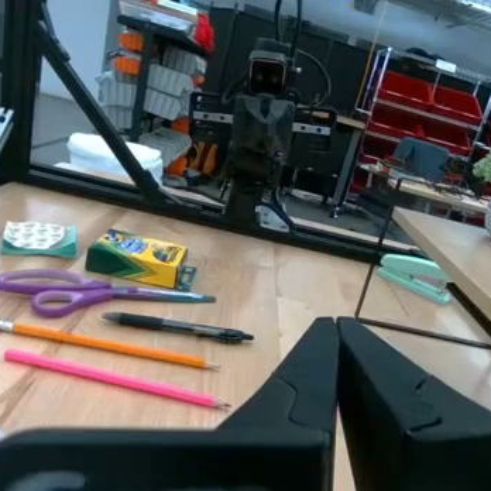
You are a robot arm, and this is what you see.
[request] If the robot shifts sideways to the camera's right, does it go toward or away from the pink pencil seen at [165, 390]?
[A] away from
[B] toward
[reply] [A] away from
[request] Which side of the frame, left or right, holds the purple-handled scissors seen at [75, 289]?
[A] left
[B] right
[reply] [A] left
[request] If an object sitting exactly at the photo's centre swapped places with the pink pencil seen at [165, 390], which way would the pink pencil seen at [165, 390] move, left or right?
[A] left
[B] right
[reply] [B] right
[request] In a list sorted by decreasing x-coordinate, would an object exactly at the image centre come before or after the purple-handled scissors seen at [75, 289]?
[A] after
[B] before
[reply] [B] before
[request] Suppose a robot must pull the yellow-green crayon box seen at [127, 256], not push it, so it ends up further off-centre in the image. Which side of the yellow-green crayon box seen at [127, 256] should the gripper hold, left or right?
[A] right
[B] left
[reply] [B] left
